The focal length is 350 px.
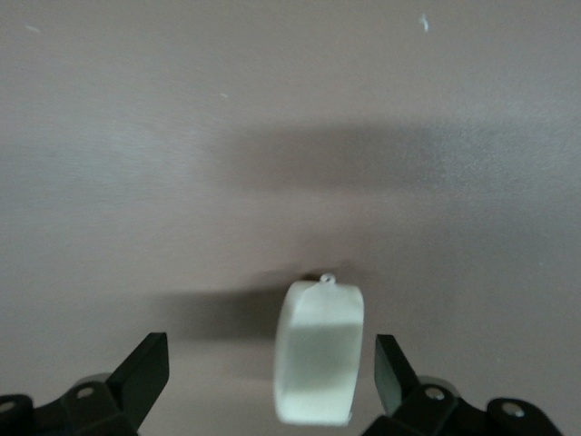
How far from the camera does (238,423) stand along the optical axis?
198 mm

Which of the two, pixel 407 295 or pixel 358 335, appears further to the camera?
pixel 407 295

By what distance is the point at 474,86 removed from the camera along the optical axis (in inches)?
6.83

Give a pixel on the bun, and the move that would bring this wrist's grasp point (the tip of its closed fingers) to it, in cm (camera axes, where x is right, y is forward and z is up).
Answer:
(321,355), offset (2.3, -0.3, 0.1)

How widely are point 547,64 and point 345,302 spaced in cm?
15.5

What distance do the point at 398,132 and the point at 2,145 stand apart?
0.625 ft

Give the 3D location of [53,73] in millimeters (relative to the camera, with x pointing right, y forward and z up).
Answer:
(-111, 161, 69)

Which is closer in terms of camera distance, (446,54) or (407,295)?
(446,54)

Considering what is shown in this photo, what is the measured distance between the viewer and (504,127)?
178mm

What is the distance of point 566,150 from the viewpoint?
18.2cm

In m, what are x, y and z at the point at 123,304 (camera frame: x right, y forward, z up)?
(-0.088, 0.181, -0.043)

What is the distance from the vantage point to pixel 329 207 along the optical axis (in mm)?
180

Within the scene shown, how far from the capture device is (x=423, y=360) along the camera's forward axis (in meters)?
0.198

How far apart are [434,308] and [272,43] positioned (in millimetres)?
160

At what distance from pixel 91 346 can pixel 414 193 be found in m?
0.187

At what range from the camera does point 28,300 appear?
0.178m

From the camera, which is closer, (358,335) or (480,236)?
(358,335)

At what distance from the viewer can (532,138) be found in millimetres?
180
